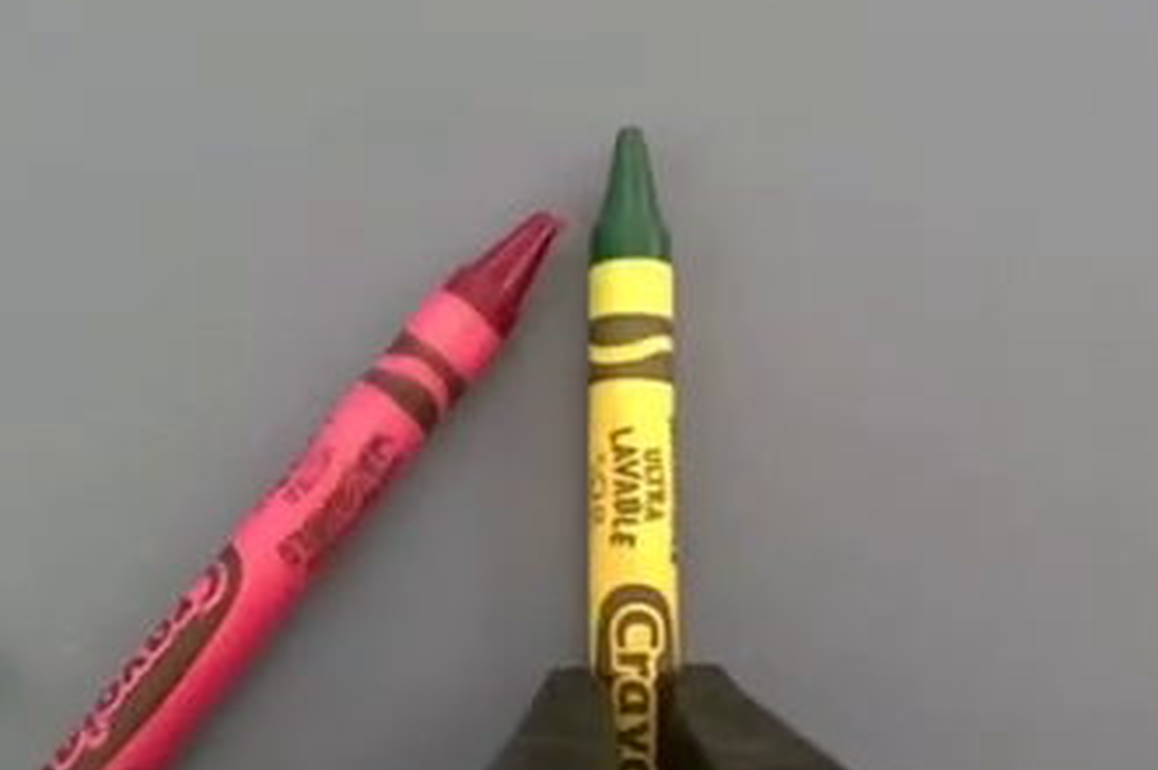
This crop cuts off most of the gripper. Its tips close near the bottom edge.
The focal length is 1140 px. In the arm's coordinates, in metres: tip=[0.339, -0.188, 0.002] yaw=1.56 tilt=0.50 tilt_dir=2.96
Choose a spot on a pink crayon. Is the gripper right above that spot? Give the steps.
Pink crayon: at (236, 621)
Going straight down, the gripper lands at: (631, 739)
Error right in the picture ~ -0.038 m
Error up in the picture ~ 0.011 m
Picture right, in the arm's axes = (cos(yaw), sin(yaw)) = (cos(1.56), sin(1.56)) = (0.011, 1.000)
Picture up, in the arm's axes = (-sin(yaw), cos(yaw)) = (-1.000, 0.011)
Move = error right * picture right + error up * picture up = -0.038 * (0.011, 1.000) + 0.011 * (-1.000, 0.011) = (-0.011, -0.038) m
Target = tip + move = (0.339, -0.188) + (-0.011, -0.038) = (0.328, -0.226) m
Length of the move = sqrt((-0.011)**2 + (-0.038)**2) = 0.040 m
Lined up (within 0.02 m)? 0.040 >= 0.02, so no
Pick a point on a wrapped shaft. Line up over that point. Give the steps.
Wrapped shaft: at (631, 677)
Going straight down, the gripper lands at: (631, 739)
Error right in the picture ~ -0.002 m
Error up in the picture ~ 0.006 m
Picture right, in the arm's axes = (cos(yaw), sin(yaw)) = (cos(1.56), sin(1.56)) = (0.011, 1.000)
Picture up, in the arm's axes = (-sin(yaw), cos(yaw)) = (-1.000, 0.011)
Move = error right * picture right + error up * picture up = -0.002 * (0.011, 1.000) + 0.006 * (-1.000, 0.011) = (-0.006, -0.002) m
Target = tip + move = (0.339, -0.188) + (-0.006, -0.002) = (0.333, -0.190) m
Length of the move = sqrt((-0.006)**2 + (-0.002)**2) = 0.006 m
Lined up to begin with (within 0.02 m)? 0.006 < 0.02, so yes
